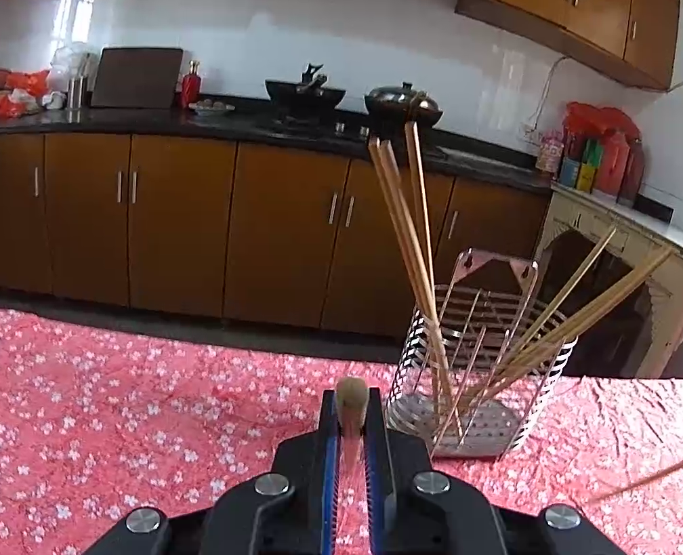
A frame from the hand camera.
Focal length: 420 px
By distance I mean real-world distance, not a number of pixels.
spatial distance the spot at pixel x=15, y=400 to the spot at pixel x=116, y=438 ... 0.11 m
farther one between the spot at pixel x=116, y=438 and the spot at pixel x=45, y=108 ... The spot at pixel x=45, y=108
measured distance the spot at pixel x=658, y=63 to the spot at pixel x=230, y=107 ... 2.09 m
Euclidean distance the spot at pixel x=45, y=108 to the spot at pixel x=387, y=25 ... 1.65 m
the spot at pixel x=230, y=107 depth estimate ... 1.67 m
z offset the spot at pixel x=658, y=63 from the spot at pixel x=164, y=455 ... 1.14 m
deeper object, the spot at pixel x=15, y=400 vs the spot at pixel x=387, y=25 ... The spot at pixel x=387, y=25
